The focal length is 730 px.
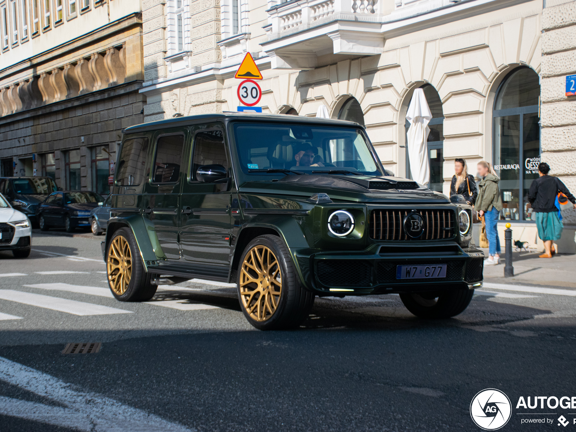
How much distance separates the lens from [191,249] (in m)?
7.28

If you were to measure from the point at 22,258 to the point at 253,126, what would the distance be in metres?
9.71

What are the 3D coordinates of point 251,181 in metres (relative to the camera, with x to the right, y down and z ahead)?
(-0.33, -0.31, 6.61)

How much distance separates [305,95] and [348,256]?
52.1ft

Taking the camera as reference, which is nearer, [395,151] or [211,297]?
[211,297]

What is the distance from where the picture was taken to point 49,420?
3758mm

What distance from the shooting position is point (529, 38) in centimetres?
1457

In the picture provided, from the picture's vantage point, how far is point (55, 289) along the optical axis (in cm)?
955

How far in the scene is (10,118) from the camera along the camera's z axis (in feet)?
142

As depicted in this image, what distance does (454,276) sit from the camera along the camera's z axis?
6046 mm

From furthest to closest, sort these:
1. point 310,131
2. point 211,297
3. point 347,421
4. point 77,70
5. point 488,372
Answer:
point 77,70 → point 211,297 → point 310,131 → point 488,372 → point 347,421

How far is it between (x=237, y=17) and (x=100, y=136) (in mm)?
10847

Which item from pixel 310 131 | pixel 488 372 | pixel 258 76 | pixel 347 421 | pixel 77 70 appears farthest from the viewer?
pixel 77 70

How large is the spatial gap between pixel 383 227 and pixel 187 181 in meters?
2.44

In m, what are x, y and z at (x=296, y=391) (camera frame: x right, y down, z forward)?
(0.05, 1.03, 4.26)

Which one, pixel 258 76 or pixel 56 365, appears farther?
pixel 258 76

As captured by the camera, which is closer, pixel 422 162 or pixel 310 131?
pixel 310 131

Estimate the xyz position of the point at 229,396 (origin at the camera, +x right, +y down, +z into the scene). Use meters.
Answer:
(-0.33, 1.03, 4.16)

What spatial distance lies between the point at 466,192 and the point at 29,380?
9524mm

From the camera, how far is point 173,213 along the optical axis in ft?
24.8

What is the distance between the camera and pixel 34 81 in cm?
4057

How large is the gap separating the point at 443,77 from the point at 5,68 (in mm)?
35387

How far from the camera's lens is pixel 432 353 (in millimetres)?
5277
